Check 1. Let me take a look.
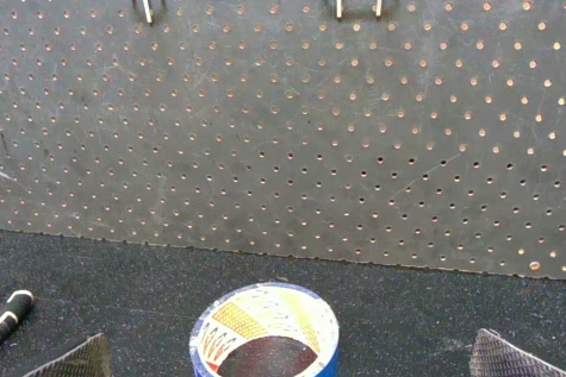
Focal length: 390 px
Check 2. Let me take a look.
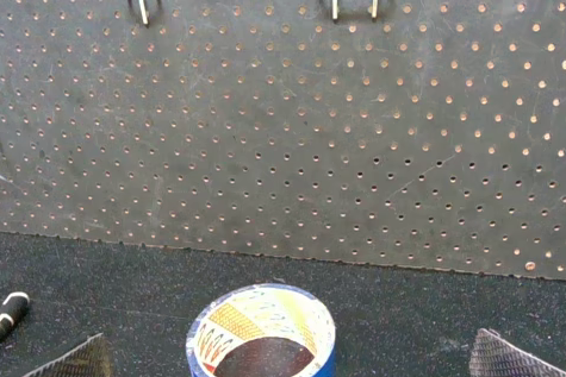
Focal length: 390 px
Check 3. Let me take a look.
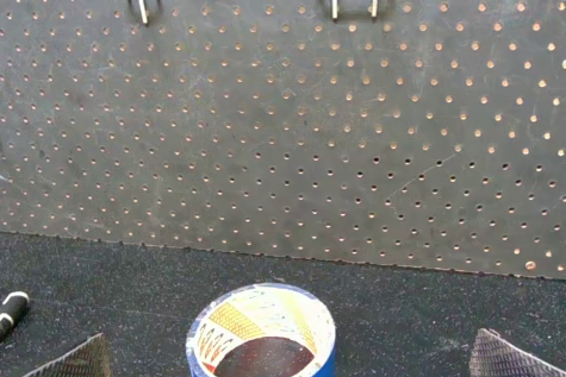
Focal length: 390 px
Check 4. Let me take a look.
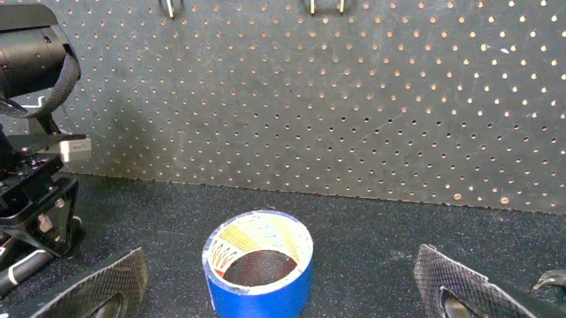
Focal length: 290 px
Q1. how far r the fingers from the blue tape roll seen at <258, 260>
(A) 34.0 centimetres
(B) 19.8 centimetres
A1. (B) 19.8 centimetres

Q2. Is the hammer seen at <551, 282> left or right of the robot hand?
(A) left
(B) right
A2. (B) right

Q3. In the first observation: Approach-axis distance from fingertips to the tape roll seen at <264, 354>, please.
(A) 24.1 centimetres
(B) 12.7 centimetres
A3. (B) 12.7 centimetres

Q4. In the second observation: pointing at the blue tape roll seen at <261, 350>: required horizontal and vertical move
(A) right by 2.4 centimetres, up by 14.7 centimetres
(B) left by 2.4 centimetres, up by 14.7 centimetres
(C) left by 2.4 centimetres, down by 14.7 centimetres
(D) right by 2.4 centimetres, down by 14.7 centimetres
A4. (C) left by 2.4 centimetres, down by 14.7 centimetres

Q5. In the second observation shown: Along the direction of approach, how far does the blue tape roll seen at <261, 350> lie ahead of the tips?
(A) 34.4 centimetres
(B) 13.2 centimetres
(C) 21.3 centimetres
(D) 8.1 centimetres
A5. (B) 13.2 centimetres

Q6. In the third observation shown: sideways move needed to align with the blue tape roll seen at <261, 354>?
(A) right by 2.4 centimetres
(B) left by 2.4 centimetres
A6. (B) left by 2.4 centimetres

